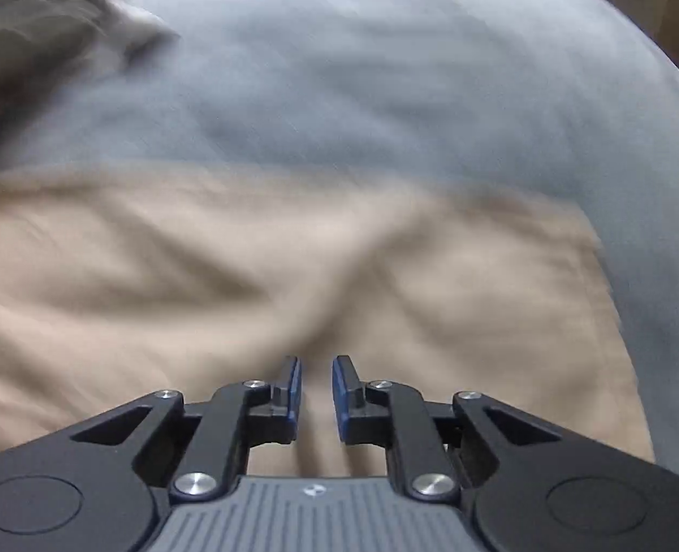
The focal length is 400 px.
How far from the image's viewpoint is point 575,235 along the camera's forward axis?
223mm

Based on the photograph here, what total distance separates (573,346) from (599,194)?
0.440 ft

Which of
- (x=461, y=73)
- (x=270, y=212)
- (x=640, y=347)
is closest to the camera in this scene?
(x=640, y=347)

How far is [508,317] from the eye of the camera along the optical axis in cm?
18.9

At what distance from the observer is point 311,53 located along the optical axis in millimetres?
384

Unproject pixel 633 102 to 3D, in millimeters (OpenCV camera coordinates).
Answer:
(326, -190, 328)

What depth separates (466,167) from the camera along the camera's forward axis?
0.863 ft

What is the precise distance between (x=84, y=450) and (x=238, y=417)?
33 millimetres

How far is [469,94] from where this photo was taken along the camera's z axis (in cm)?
32.0

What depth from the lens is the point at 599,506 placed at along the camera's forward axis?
0.046 meters

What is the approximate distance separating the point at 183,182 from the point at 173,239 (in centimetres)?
5.9

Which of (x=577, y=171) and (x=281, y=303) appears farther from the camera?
(x=577, y=171)

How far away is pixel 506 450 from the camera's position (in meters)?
0.065

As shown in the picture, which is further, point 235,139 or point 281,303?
point 235,139

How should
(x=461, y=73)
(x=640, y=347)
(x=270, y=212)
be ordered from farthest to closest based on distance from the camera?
(x=461, y=73)
(x=270, y=212)
(x=640, y=347)

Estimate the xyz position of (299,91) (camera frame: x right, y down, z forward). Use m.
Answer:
(-0.034, -0.165, 0.336)

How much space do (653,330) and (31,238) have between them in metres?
0.435

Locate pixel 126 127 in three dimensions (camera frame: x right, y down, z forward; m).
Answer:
(-0.204, -0.145, 0.334)

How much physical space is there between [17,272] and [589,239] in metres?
0.399

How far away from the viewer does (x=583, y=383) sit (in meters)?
0.168

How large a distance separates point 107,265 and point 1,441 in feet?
0.428

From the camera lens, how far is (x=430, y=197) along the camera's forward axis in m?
0.246

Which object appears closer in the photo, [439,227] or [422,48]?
[439,227]
